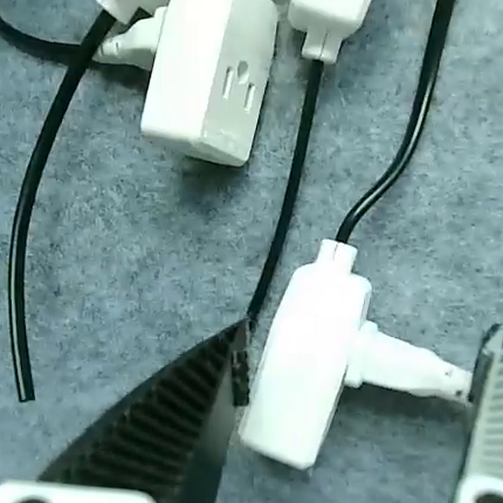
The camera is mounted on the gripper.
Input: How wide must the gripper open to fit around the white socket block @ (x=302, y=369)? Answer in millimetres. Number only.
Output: 21
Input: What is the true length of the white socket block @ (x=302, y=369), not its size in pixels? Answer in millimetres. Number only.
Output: 56
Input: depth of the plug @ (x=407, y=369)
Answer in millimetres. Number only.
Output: 129
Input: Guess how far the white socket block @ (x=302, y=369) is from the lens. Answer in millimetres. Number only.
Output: 129
